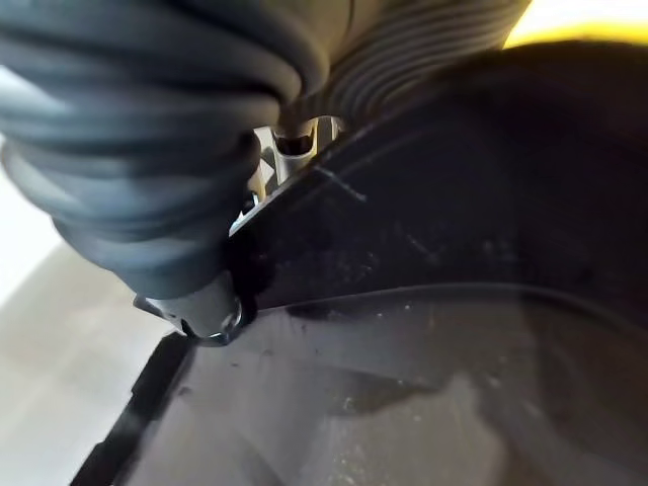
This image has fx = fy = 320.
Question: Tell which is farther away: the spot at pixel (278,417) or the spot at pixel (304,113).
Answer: The spot at pixel (278,417).

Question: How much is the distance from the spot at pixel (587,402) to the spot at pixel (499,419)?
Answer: 2.3 cm.

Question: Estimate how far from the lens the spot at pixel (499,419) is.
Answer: 9.2 cm.

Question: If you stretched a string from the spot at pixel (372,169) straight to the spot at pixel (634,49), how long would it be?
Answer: 6.1 cm.

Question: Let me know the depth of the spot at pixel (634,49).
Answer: 6.6 cm.

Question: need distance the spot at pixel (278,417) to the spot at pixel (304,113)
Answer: 11.1 cm.

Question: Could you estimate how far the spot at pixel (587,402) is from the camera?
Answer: 8.6 cm.

